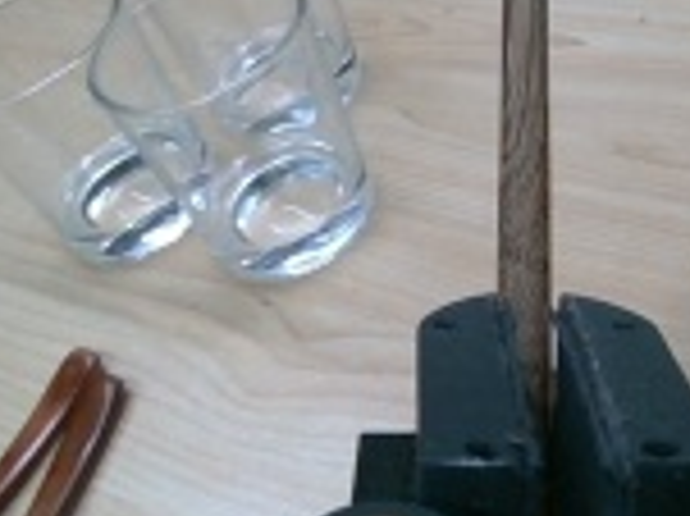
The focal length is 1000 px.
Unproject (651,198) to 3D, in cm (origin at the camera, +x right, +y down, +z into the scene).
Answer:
(10.1, -2.0, 32.2)

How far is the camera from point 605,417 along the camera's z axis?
0.082 meters

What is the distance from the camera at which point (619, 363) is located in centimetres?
8.9

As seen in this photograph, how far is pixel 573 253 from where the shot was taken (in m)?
0.318

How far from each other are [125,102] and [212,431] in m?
0.110

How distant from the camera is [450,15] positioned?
1.402 feet

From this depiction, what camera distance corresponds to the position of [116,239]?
1.270ft

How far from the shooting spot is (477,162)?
362mm

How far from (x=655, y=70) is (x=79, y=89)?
203mm

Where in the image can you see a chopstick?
(523, 43)

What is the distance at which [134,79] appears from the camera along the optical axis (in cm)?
34.3

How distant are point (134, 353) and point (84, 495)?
55 millimetres

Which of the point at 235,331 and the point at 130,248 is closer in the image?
the point at 235,331

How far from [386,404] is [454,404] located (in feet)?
0.728

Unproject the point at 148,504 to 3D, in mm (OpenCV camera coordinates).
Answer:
(-60, 77, 310)

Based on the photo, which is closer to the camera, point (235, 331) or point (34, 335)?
point (235, 331)

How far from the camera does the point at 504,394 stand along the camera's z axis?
85 millimetres
